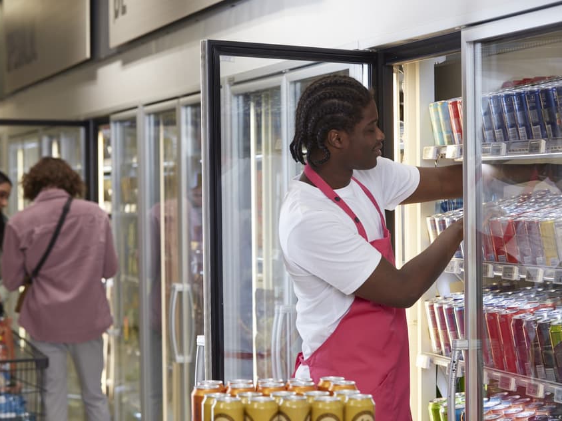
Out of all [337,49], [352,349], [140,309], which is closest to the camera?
[352,349]

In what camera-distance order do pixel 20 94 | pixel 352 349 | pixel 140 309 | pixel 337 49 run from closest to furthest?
pixel 352 349, pixel 337 49, pixel 140 309, pixel 20 94

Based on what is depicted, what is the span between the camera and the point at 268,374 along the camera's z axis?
3.55 m

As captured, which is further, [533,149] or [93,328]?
[93,328]

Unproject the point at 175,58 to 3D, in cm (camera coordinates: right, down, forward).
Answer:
(-64, -92, 509)

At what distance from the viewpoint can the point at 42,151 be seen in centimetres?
737

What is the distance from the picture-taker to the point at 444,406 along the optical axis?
11.2 feet

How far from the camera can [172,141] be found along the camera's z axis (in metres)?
5.33

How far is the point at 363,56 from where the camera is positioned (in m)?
3.33

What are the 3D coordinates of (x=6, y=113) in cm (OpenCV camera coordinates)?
(-302, -107, 923)

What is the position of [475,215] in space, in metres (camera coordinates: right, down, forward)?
(0.64, 0.02, 2.79)

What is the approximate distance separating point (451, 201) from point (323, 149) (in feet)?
3.54

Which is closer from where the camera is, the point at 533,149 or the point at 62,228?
the point at 533,149

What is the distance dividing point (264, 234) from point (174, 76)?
6.45ft

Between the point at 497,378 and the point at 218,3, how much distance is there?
2.59 meters

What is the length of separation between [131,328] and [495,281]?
3695mm

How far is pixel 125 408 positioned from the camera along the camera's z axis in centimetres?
615

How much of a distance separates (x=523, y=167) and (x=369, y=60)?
83 cm

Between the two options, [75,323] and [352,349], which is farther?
[75,323]

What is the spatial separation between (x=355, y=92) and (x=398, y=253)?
1.04 metres

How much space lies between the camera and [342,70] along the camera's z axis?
11.1 ft

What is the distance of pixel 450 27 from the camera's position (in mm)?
2898

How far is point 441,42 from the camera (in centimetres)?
306
